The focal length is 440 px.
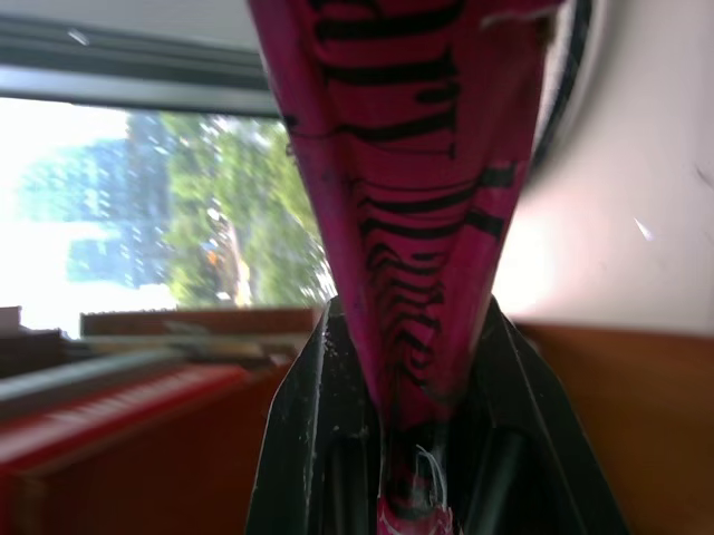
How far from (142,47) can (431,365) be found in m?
0.934

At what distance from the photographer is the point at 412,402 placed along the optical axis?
0.212 feet

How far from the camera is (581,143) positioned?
324 mm

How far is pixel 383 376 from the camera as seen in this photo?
2.46 inches

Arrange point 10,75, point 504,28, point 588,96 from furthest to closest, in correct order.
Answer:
1. point 10,75
2. point 588,96
3. point 504,28

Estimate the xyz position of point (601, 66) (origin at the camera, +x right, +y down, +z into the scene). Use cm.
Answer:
(17.1, -14.4, 30.5)

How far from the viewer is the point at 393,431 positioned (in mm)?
67

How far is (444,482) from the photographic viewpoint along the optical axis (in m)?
0.068

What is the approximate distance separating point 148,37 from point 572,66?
0.761m

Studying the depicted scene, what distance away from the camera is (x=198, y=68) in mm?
826

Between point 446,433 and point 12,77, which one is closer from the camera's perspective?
point 446,433

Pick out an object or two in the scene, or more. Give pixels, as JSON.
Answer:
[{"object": "book", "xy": [406, 201]}]

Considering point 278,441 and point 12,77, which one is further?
point 12,77

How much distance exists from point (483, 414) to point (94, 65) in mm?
959

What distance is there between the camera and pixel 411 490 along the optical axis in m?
0.070

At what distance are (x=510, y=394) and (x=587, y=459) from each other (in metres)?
0.012

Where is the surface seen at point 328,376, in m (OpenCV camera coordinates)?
(-0.004, 0.015, 0.062)

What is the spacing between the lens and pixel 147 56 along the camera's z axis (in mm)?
803
